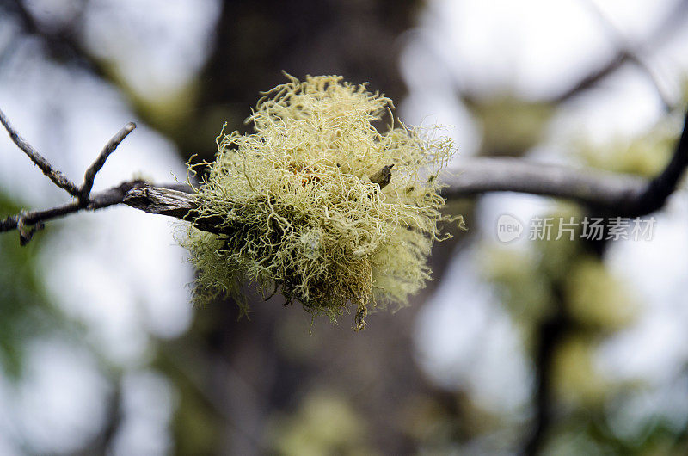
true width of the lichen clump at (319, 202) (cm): 8
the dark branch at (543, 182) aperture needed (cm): 1
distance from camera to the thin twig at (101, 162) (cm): 18
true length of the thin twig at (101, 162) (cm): 2
